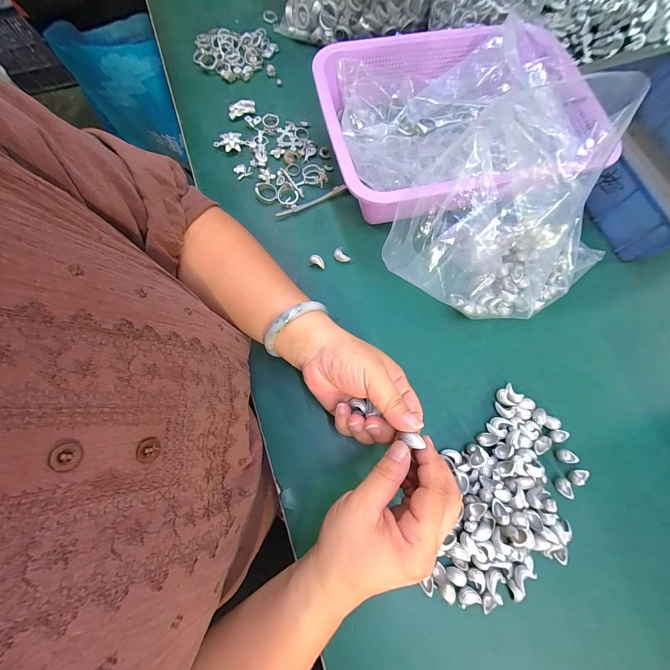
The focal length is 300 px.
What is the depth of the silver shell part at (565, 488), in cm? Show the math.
Opposite edges: (563, 477), (570, 499)
Physical span: about 2.3 cm
Apparent span = sqrt((570 - 563)^2 + (499 - 477)^2) = 23 px
Distance = focal length * physical span / apparent span = 300 * 2.3 / 23 = 30.0 cm
